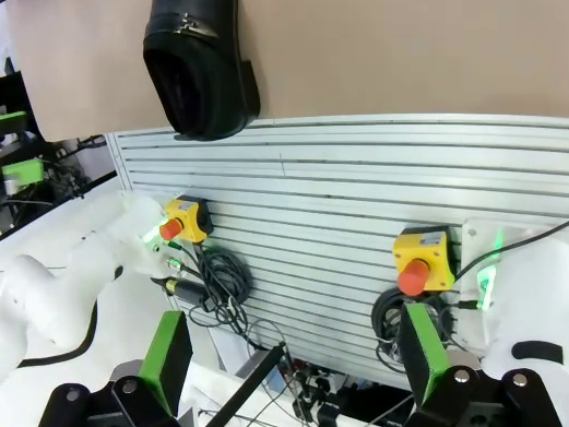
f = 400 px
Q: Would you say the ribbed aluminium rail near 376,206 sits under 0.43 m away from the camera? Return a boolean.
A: False
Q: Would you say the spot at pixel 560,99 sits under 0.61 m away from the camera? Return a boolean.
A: True
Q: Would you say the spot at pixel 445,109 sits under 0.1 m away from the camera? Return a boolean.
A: False
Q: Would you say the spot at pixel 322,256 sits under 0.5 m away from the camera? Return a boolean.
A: False
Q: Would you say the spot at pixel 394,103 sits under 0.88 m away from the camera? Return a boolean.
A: True
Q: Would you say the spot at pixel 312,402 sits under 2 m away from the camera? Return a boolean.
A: True
